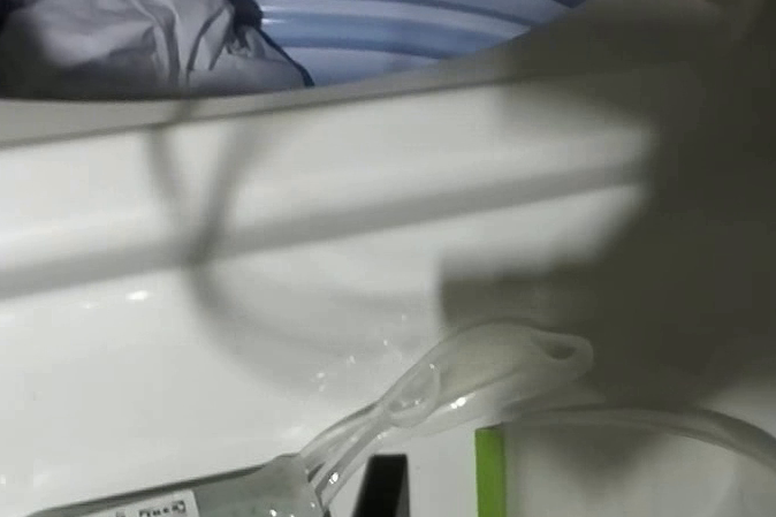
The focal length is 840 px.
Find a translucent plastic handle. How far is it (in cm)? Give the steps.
Pixel: (503, 359)
Edges: (304, 461), (561, 333)
Size in the image = sqrt((561 - 304)**2 + (461 - 333)**2) = 287 px
Real size ~ 12.4 cm
Distance = focal length * real size / size in the image = 840 * 12.4 / 287 = 36.3 cm
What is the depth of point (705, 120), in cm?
35.9
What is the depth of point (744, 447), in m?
0.457
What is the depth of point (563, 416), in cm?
41.7
